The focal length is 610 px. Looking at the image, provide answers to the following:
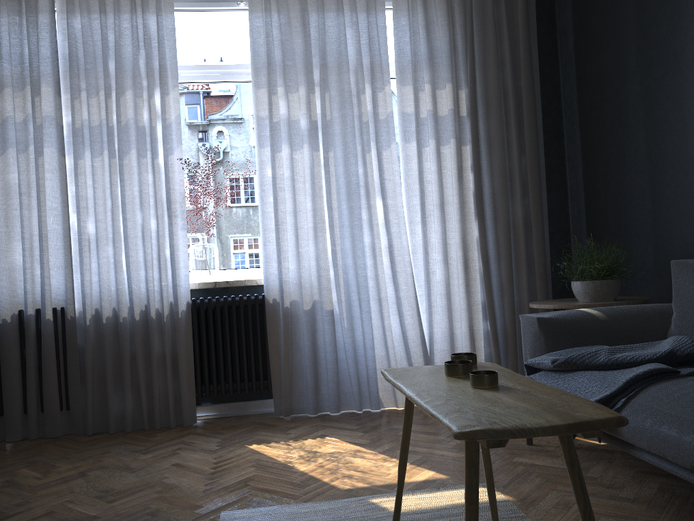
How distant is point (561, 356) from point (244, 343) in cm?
189

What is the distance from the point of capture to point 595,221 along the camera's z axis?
378 cm

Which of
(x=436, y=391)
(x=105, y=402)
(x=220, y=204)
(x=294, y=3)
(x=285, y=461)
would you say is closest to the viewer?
(x=436, y=391)

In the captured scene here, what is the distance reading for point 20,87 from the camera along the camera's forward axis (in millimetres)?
3499

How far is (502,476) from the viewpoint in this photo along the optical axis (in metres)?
2.34

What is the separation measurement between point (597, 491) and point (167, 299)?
2447 mm

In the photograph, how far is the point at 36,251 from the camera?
3517mm

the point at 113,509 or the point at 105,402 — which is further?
the point at 105,402

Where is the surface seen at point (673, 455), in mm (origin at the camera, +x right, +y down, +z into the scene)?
(900, 535, 1661)

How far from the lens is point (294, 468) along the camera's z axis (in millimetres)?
2608

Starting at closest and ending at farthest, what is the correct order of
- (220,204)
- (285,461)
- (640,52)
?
(285,461), (640,52), (220,204)

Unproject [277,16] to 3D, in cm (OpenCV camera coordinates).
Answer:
(-42, -148, 370)

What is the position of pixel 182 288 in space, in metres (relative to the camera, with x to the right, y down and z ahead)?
(-0.97, 0.16, 3.55)

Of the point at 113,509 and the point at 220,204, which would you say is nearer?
the point at 113,509

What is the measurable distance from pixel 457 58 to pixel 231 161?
1.59 meters

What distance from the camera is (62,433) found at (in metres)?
3.47

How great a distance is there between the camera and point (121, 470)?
2747 millimetres

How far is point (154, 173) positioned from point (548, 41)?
2.72m

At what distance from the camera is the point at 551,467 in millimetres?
2417

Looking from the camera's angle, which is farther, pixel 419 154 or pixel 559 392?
pixel 419 154

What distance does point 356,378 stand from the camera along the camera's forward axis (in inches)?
142

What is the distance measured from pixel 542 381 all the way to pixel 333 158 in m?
1.90

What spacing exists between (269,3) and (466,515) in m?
3.32
